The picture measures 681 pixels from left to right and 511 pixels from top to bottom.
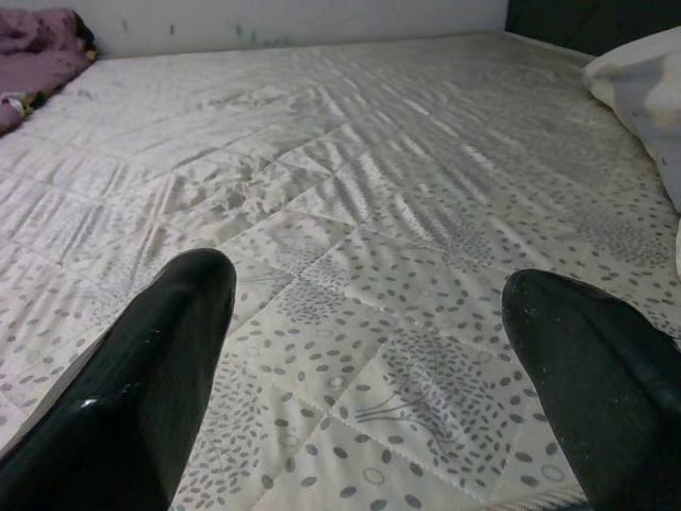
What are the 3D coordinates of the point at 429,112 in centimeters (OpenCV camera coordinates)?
(14.8, -24.5, 73.7)

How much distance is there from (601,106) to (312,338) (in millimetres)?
710

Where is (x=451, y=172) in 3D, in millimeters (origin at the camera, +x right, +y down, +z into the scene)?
(135, -103, 536)

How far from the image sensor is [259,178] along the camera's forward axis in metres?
0.540

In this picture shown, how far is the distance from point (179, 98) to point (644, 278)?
817mm

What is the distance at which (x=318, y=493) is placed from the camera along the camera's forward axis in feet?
0.741

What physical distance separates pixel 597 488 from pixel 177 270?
0.275ft

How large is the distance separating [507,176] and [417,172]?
108 millimetres

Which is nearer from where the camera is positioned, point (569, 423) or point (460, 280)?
point (569, 423)

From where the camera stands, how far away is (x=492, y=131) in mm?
658

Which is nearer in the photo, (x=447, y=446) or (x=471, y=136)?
(x=447, y=446)

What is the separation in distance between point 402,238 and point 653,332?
35.0 cm

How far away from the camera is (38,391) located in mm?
285

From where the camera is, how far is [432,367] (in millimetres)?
288

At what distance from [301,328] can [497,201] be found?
10.82 inches

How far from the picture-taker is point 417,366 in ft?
0.950

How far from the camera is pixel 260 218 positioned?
0.458 metres

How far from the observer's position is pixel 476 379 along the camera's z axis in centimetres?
28.0

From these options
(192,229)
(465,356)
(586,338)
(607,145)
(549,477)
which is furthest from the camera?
(607,145)

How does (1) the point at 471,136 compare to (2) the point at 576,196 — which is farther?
(1) the point at 471,136

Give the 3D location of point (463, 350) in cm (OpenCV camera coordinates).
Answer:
(8.4, 6.6, 30.0)

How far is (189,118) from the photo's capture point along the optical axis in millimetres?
739

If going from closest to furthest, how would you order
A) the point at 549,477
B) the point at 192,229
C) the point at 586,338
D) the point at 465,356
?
the point at 586,338 → the point at 549,477 → the point at 465,356 → the point at 192,229
